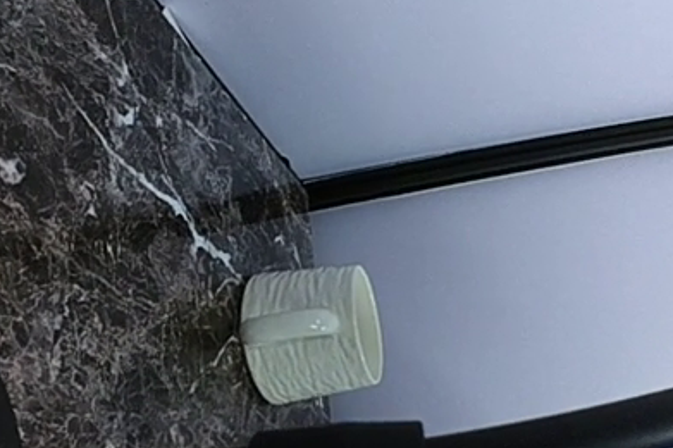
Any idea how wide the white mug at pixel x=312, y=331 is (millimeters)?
92 millimeters

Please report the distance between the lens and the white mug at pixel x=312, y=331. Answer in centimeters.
36.8 centimeters

